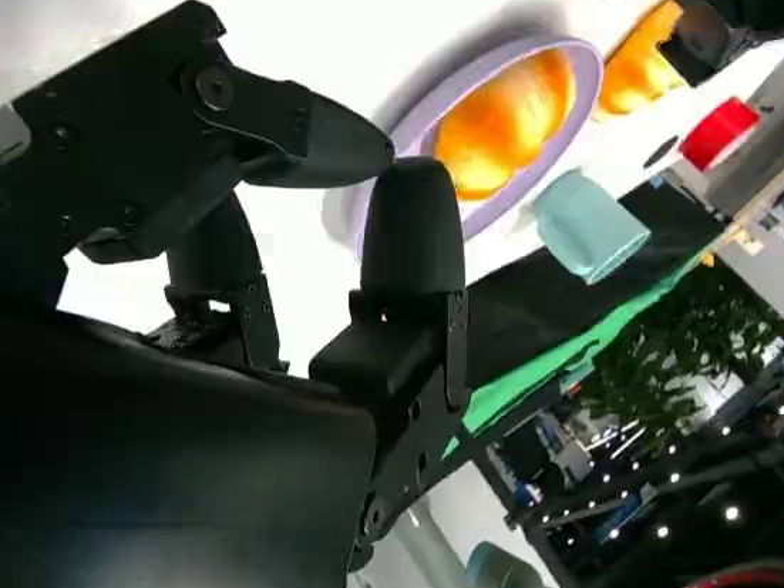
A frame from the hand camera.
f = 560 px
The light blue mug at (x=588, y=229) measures 7.9 centimeters across.
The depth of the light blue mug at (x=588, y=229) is 53.2 centimeters.
